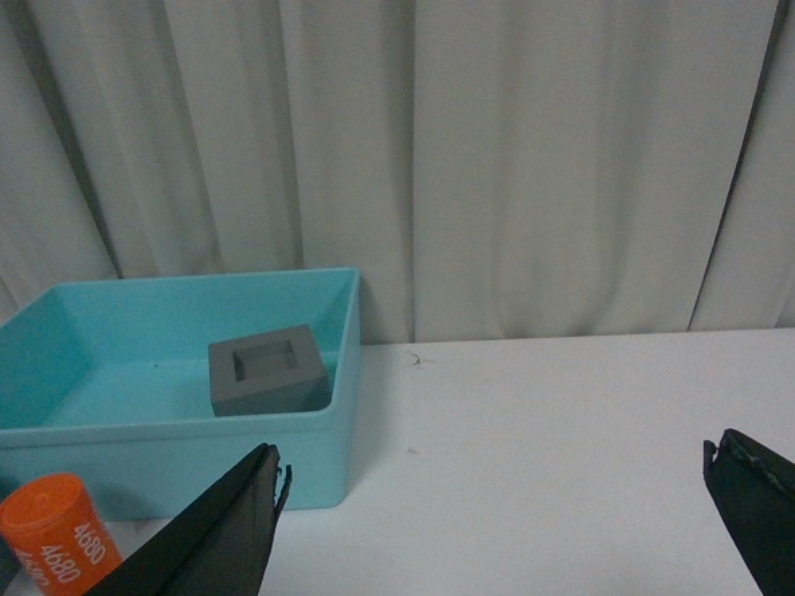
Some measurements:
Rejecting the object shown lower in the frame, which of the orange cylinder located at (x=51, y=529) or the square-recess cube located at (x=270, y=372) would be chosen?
The square-recess cube.
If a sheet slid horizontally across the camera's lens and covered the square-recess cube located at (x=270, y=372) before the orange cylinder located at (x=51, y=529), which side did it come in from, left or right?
Right.
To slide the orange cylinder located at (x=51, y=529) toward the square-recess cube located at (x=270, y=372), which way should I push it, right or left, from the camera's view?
Right.
